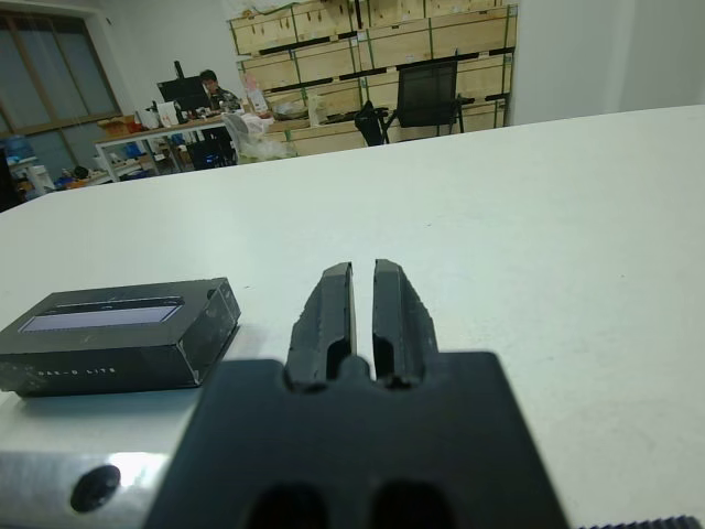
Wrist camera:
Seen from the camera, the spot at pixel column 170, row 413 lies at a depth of 14.5 cm.
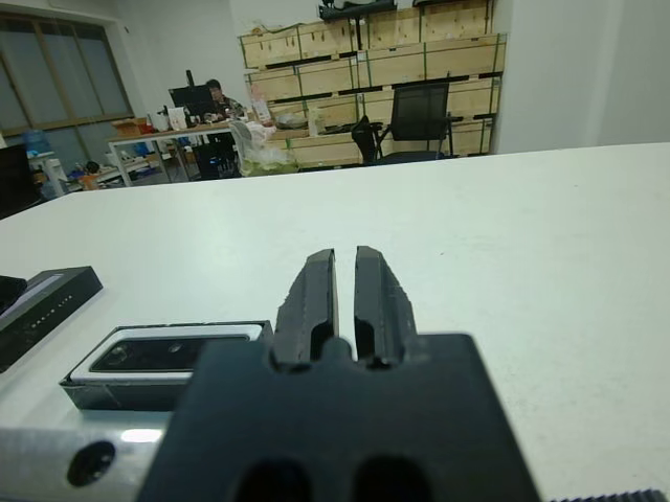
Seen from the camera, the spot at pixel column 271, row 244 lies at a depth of 35.8 cm.
